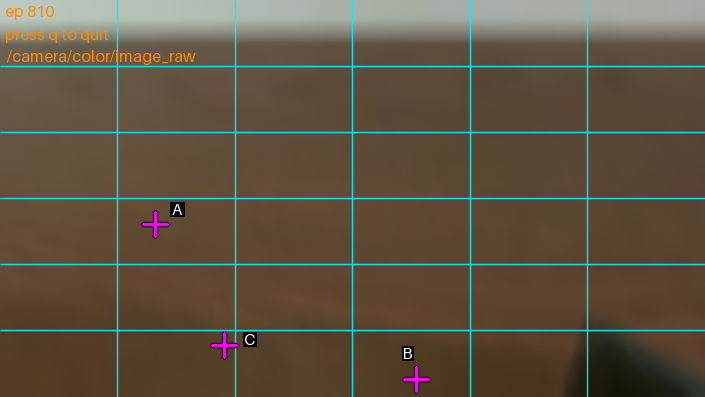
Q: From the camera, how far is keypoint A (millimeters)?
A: 394
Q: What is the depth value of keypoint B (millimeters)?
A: 309
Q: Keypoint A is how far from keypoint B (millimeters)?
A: 176
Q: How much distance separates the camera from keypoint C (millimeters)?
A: 323
